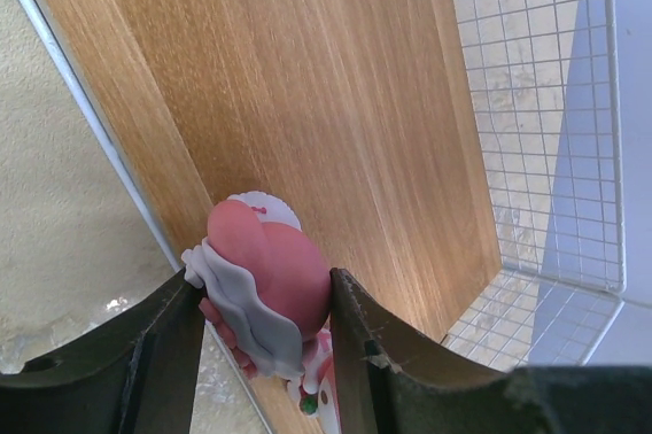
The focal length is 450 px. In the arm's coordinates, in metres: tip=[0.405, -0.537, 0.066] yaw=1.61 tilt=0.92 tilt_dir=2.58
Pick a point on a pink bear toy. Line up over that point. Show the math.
Pink bear toy: pixel (265, 276)
Going straight down, the gripper lands at: (267, 278)
Gap right in the picture ≈ -0.012 m
Gap up in the picture ≈ 0.006 m
Picture right, in the arm's axes = (cos(yaw), sin(yaw)) = (cos(1.61), sin(1.61)) = (-0.039, 0.999)
Picture up, in the arm's axes = (-sin(yaw), cos(yaw)) = (-0.999, -0.039)
Move = gap right * picture right + gap up * picture up = -0.012 * (-0.039, 0.999) + 0.006 * (-0.999, -0.039) = (-0.006, -0.012) m
Target = tip + move = (0.405, -0.537) + (-0.006, -0.012) = (0.399, -0.549) m
Length of the move = sqrt((-0.006)^2 + (-0.012)^2) = 0.013 m
Lined up already (within 0.02 m)? 0.013 < 0.02, so yes
